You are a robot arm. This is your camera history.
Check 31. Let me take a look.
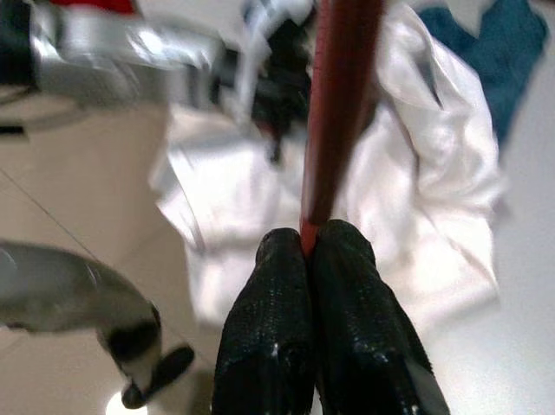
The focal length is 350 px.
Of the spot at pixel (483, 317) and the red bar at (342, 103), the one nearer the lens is the red bar at (342, 103).
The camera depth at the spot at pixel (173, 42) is 250 mm.
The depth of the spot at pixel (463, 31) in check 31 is 525 mm.
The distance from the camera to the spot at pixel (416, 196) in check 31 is 285 mm.
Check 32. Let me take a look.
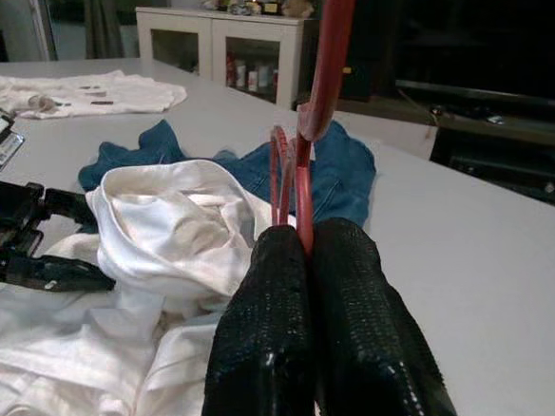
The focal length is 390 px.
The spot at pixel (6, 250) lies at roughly 260 mm from the camera.
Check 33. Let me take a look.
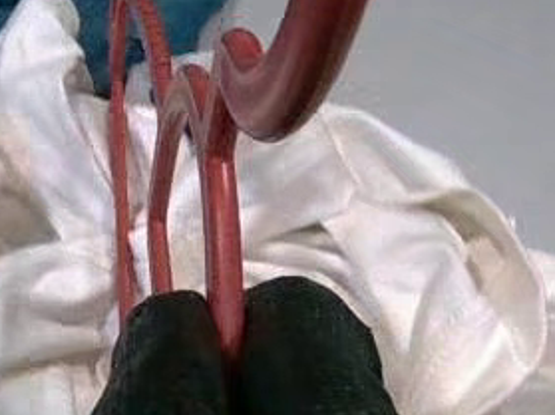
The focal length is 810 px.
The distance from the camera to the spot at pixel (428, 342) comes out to 236 mm.
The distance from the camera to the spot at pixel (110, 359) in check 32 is 245 mm.
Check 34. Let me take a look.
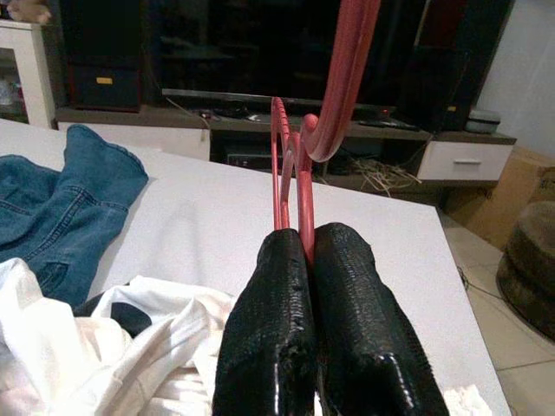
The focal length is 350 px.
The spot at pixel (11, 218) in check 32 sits 264 mm from the camera.
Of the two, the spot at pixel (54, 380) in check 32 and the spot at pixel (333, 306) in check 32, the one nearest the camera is the spot at pixel (333, 306) in check 32.
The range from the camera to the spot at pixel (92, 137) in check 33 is 256 mm.
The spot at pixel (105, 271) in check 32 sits 235 mm from the camera.
